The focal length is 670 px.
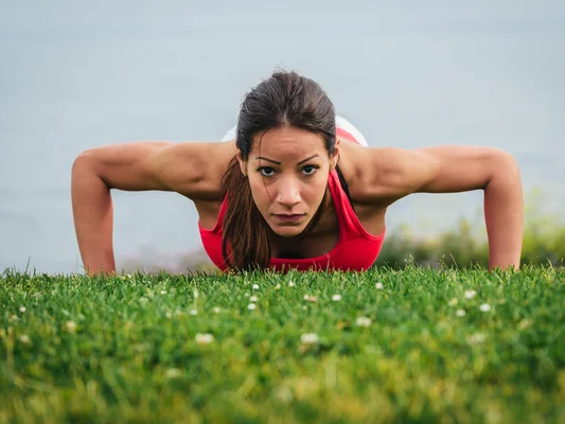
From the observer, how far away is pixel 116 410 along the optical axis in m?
2.85

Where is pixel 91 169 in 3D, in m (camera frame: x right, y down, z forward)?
(-2.05, -0.46, 7.22)

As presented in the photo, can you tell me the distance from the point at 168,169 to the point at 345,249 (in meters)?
1.99

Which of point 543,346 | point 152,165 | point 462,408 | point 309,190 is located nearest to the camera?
point 462,408

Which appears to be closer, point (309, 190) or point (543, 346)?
point (543, 346)

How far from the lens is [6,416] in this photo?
2.99 meters

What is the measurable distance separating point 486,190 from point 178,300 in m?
3.73

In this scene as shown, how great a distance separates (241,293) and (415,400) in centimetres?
222

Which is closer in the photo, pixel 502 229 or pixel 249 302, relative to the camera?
pixel 249 302

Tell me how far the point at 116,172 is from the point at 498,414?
5235 mm

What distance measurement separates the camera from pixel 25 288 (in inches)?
231

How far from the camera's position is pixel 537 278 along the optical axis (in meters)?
5.26

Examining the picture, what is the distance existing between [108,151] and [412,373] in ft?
16.0

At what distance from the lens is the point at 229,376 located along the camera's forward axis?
3.10 metres

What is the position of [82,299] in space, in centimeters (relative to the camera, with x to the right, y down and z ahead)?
(-145, 63, 486)

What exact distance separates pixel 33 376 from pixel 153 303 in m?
1.17

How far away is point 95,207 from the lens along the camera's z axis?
7278mm

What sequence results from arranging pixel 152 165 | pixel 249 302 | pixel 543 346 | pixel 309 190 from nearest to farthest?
pixel 543 346 → pixel 249 302 → pixel 309 190 → pixel 152 165

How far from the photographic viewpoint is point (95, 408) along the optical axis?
291 centimetres

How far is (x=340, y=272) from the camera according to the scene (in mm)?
5978

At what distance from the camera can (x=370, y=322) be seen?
12.2 ft

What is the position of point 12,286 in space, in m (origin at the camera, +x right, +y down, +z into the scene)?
(-2.38, 0.66, 5.95)
